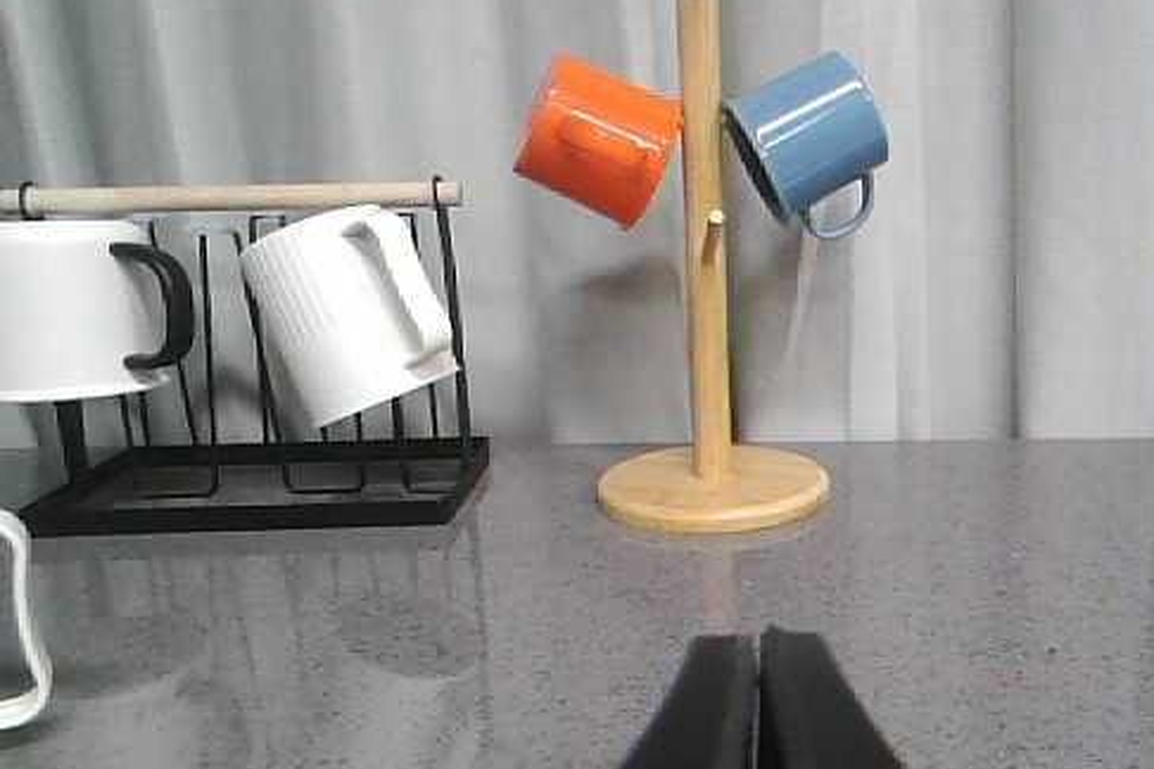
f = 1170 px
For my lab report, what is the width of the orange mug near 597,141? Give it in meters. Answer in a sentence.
To grasp the orange mug near 597,141, the gripper must open about 0.074 m.

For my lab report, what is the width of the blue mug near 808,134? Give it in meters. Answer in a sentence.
To grasp the blue mug near 808,134, the gripper must open about 0.075 m.

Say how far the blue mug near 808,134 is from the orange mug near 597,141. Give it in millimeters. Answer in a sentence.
As the crow flies, the blue mug near 808,134 to the orange mug near 597,141 is 112 mm.

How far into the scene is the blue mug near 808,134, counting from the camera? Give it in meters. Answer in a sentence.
Along the camera's viewing axis, the blue mug near 808,134 is 0.616 m out.

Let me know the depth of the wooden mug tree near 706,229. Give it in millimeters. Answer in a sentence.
The wooden mug tree near 706,229 has a depth from the camera of 620 mm.

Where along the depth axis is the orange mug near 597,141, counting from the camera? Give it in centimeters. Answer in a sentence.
Measured from the camera, the orange mug near 597,141 is 62.0 cm away.

